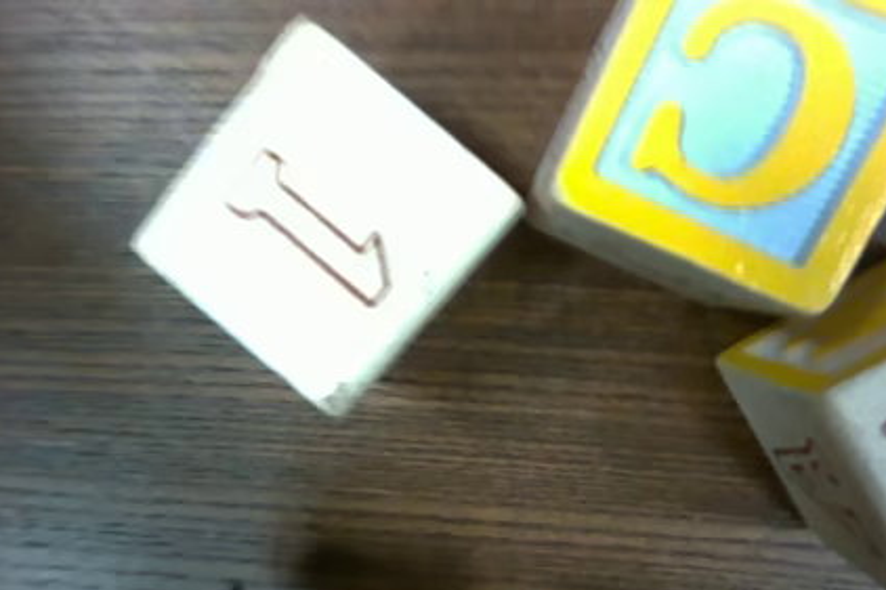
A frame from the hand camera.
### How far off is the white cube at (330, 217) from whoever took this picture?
Looks like 6.9 cm.

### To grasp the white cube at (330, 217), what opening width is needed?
Around 2.9 cm, I'd say.

